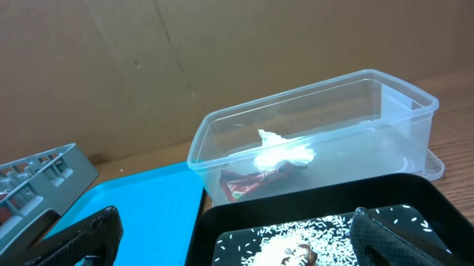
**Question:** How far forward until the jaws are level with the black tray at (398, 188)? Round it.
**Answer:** 0.15 metres

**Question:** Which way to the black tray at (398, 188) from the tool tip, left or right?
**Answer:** right

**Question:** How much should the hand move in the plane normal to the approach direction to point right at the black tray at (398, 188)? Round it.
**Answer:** right 0.19 metres, then down 0.10 metres

